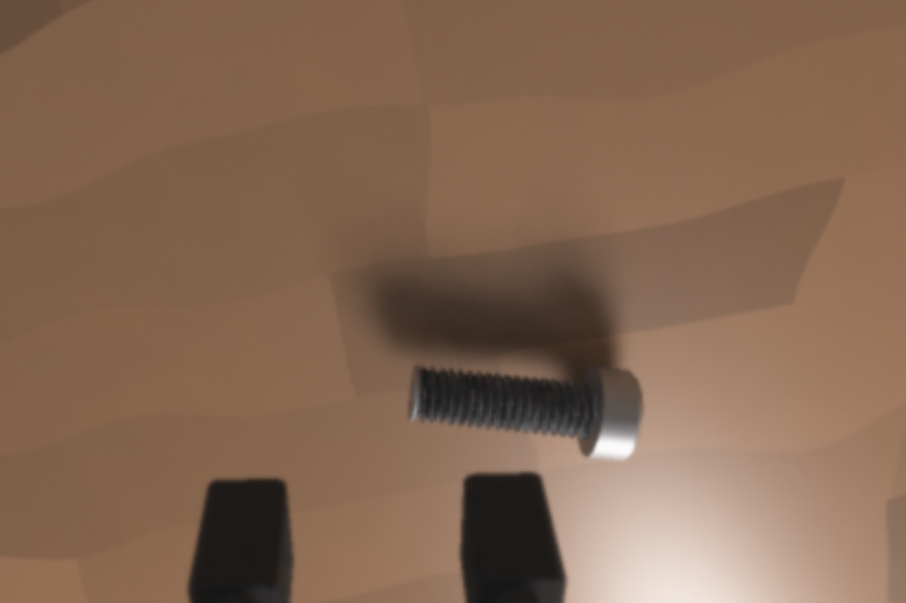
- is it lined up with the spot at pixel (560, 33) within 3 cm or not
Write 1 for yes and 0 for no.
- 0
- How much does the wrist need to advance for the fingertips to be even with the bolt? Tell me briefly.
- Roughly 11.4 cm ahead of the tips.
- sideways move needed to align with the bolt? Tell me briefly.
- Roughly 4.4 cm right.
